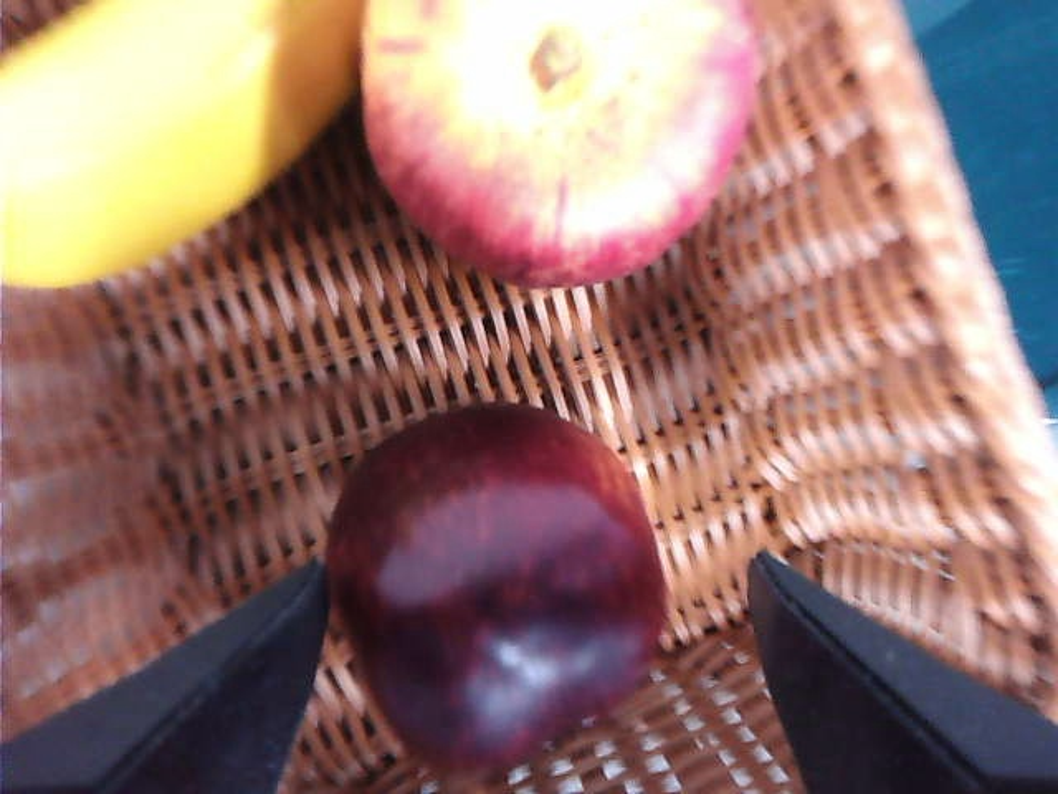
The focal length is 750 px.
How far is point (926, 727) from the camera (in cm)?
7.5
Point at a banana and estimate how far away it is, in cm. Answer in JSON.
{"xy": [149, 133], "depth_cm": 12.4}
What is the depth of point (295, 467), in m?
0.175
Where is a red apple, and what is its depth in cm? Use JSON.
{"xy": [552, 133], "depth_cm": 11.8}
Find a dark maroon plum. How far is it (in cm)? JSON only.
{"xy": [498, 606], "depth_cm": 11.7}
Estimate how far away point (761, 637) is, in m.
0.117
